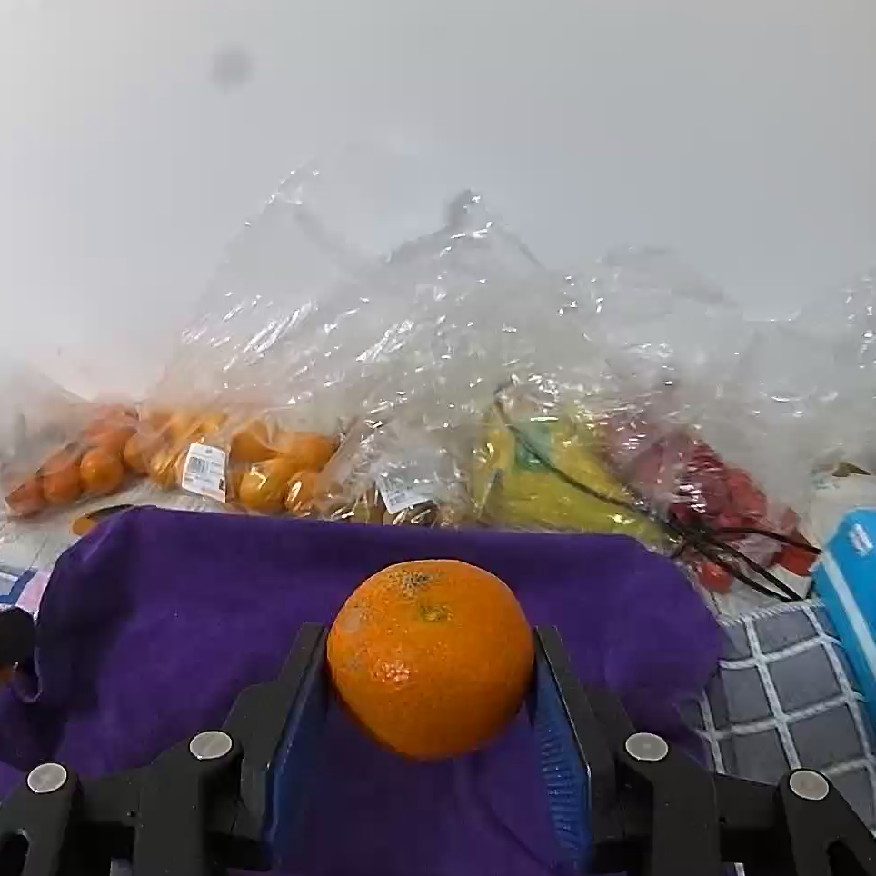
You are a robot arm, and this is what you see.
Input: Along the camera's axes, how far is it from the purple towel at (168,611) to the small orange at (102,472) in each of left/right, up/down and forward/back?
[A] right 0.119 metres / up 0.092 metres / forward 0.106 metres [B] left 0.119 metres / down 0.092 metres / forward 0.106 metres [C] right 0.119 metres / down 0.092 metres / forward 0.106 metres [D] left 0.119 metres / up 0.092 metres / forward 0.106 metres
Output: D
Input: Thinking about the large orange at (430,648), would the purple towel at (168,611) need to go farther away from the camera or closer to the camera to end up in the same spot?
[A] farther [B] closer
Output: B
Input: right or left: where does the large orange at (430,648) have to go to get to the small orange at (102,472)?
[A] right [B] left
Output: B
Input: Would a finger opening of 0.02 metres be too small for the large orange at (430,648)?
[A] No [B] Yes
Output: B
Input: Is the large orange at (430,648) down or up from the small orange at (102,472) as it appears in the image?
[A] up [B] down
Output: B
